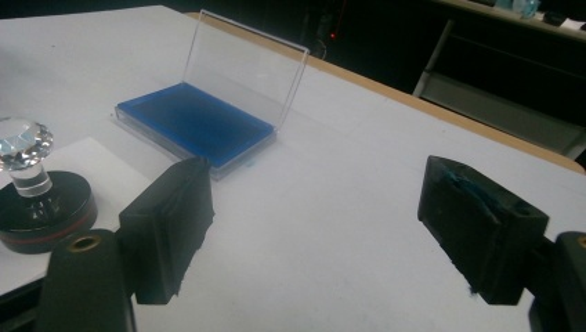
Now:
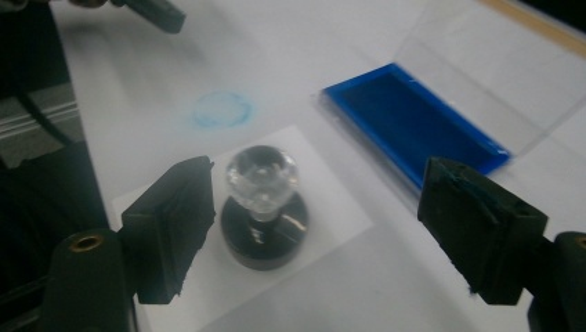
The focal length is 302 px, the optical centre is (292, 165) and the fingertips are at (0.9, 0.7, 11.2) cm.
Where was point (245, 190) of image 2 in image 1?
out of view
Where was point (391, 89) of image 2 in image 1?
[183, 100]
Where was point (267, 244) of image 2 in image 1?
[48, 217]
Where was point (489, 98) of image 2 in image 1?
[263, 99]
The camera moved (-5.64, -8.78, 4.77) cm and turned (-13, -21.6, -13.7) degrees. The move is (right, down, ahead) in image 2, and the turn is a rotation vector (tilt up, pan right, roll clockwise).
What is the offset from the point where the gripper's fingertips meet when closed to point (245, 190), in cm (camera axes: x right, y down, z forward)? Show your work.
Same point in image 1: out of view, so can't triangulate
Estimated depth ≈ 14.3 cm
Right of the camera = (x − centre x) × depth / focal length = (245 − 292) × 14.3 / 302 = -2.2 cm
Down from the camera = (y − centre y) × depth / focal length = (190 − 165) × 14.3 / 302 = 1.2 cm
Offset = (right, down, depth) − fingertips = (-2.2, 1.2, 14.3) − (0.9, 0.7, 11.2) = (-3.1, 0.5, 3.1) cm
If I closed now, would that point be between the fingertips? no
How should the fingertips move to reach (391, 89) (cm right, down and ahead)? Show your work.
Same point in image 1: (183, 100)
Lens distortion: small
Without the rotation = (183, 100) rotated by (13, 21.6, 13.7) degrees = (324, 17)
Shift in y = 17 − 89 = -72 px
Pixels from centre = 17 − 165 = -148 px
Depth = (focal length × move down − pixels from centre × move ahead) / shift = (302 × (-8.78) − (-148) × 4.77) / (-72) = (-2651.56 − (-705.96)) / (-72) = -1945.6 / (-72) = 27.0 cm
Right of the camera ≈ 8.9 cm
Down from the camera ≈ -6.9 cm
Offset = (right, down, depth) − fingertips = (8.9, -6.9, 27.0) − (0.9, 0.7, 11.2) = (8.0, -7.6, 15.8) cm
If I closed now, would that point be between the fingertips? no
